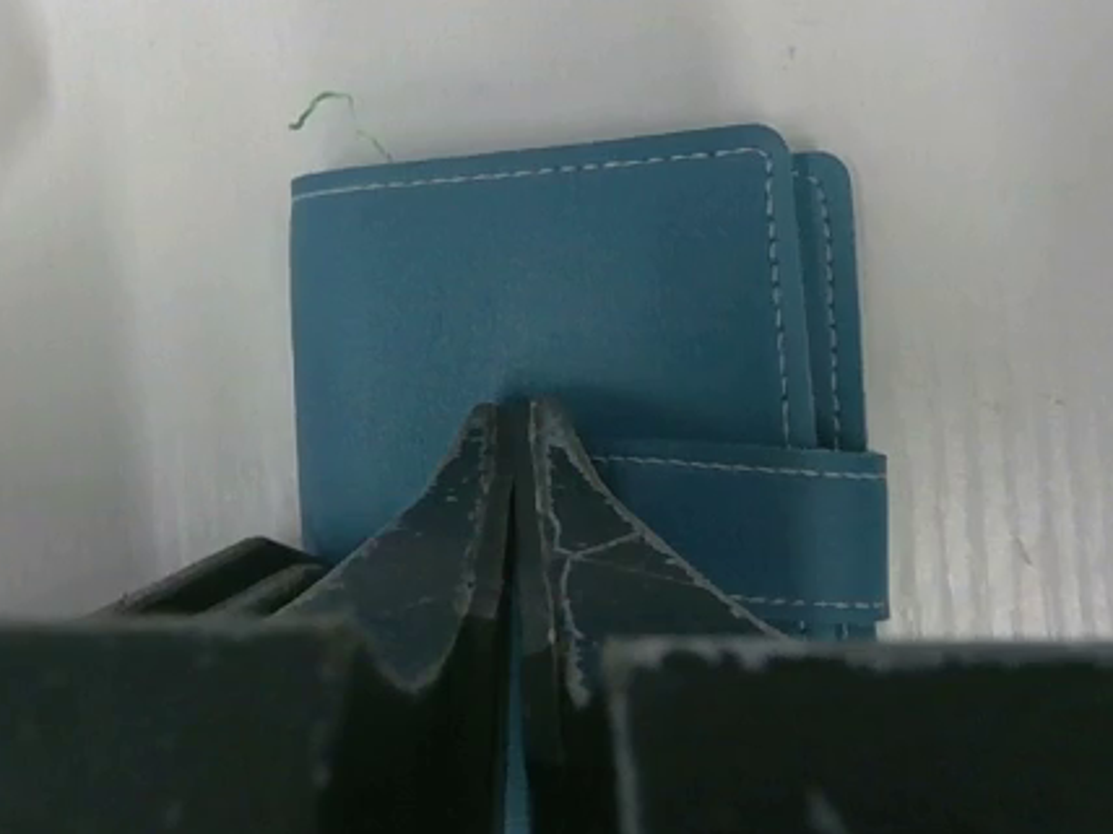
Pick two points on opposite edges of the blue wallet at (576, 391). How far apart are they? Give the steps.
Physical size: about 7.6 cm
Edge pixels: (298, 406), (862, 376)
Size in pixels = sqrt((862 - 298)^2 + (406 - 376)^2) = 565 px
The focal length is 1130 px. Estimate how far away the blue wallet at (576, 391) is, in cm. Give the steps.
Distance = focal length * physical size / size in pixels = 1130 * 7.6 / 565 = 15.2 cm
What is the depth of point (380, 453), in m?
0.153
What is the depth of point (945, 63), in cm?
15.0
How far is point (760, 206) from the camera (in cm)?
14.1
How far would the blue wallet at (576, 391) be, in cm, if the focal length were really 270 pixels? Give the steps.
Distance = focal length * physical size / size in pixels = 270 * 7.6 / 565 = 3.6 cm
